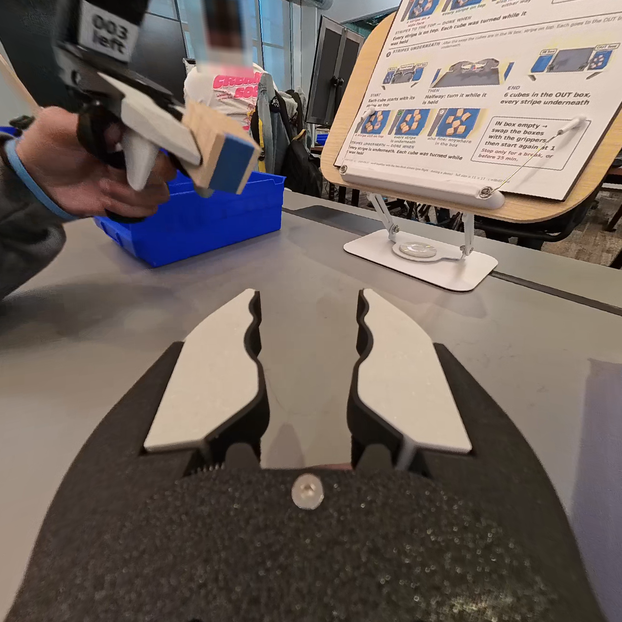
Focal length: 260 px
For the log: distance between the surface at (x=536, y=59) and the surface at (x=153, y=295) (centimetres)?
~50.0 cm.
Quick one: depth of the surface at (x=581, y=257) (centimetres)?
~221.6 cm.
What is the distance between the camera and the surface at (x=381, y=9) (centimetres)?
~419.5 cm.
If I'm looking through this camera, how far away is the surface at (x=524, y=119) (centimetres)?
~26.6 cm.
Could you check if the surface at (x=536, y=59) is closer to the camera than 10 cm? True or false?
False.
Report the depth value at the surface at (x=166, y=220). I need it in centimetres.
~37.9 cm.
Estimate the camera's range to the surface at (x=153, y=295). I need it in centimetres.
~34.4 cm.
